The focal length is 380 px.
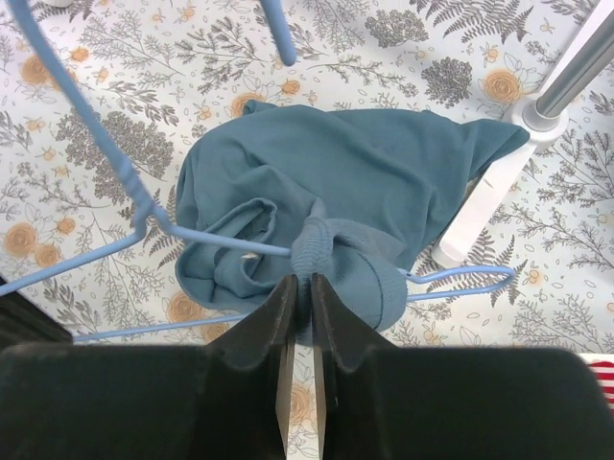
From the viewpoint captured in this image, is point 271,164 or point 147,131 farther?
point 147,131

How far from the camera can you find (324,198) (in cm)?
39.2

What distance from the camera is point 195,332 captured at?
395mm

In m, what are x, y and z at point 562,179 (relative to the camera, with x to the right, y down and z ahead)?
(0.271, -0.058, 0.396)

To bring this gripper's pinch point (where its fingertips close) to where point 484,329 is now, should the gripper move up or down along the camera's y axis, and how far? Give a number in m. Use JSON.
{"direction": "down", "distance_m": 0.076}

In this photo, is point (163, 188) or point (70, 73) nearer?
point (163, 188)

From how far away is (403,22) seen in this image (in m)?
0.444

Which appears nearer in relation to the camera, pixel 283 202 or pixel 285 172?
pixel 283 202

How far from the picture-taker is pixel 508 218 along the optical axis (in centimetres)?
39.3

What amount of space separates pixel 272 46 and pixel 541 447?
0.491m

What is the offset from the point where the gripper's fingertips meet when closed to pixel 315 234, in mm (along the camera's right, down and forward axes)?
(5, -19, 7)

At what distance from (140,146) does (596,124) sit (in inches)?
20.11

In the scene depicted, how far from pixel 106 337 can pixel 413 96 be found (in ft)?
1.413

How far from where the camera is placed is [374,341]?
83 mm

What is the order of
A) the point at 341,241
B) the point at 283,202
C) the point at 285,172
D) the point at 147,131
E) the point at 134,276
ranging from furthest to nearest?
the point at 147,131 > the point at 134,276 > the point at 285,172 > the point at 283,202 > the point at 341,241

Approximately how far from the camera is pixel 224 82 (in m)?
0.447

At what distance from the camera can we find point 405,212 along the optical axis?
0.383m

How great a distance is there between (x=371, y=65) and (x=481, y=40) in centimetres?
13.0

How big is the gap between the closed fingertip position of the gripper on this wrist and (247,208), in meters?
0.210

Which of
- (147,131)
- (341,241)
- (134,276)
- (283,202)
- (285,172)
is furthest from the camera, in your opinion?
(147,131)

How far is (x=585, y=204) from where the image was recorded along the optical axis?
39.0 centimetres

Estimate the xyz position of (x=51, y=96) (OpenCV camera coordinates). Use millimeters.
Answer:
(-318, -171, 462)

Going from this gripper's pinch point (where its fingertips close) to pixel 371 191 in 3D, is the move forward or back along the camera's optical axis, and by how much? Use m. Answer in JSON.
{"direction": "forward", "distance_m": 0.242}

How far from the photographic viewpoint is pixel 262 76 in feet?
1.460

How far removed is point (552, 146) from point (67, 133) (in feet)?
1.829

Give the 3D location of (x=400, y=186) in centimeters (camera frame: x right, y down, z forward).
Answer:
(9.5, -4.9, 38.6)

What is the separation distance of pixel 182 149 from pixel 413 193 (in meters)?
0.264
